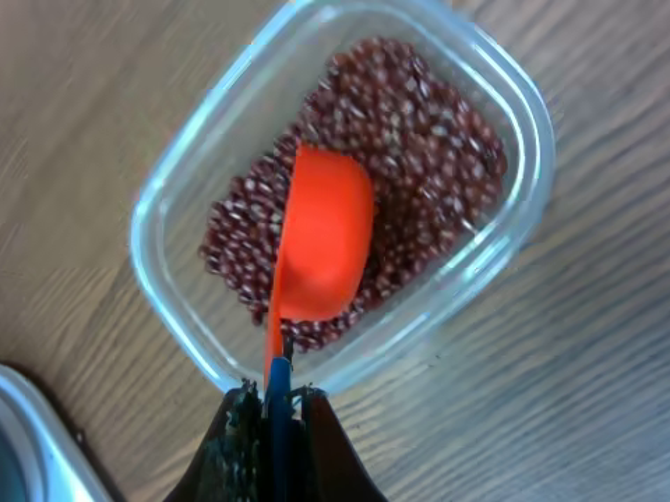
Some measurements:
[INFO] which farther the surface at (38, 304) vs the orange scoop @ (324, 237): surface at (38, 304)
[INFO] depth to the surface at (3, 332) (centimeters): 33.3
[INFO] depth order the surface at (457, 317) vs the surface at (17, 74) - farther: surface at (17, 74)
